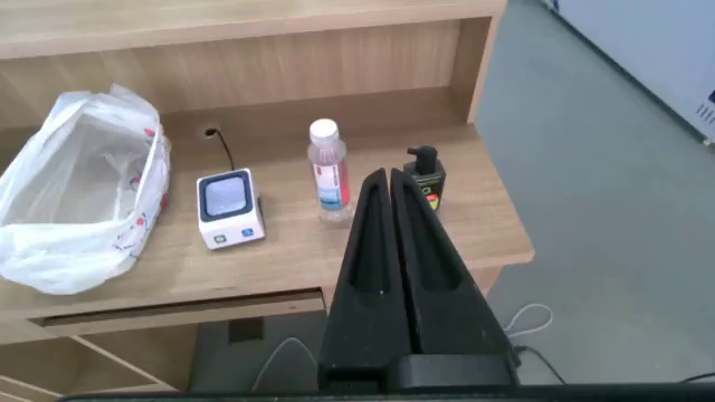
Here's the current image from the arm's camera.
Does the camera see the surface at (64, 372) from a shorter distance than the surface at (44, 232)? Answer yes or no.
No
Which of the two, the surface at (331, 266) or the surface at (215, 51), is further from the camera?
The surface at (215, 51)
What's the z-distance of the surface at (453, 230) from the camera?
Around 0.61 m
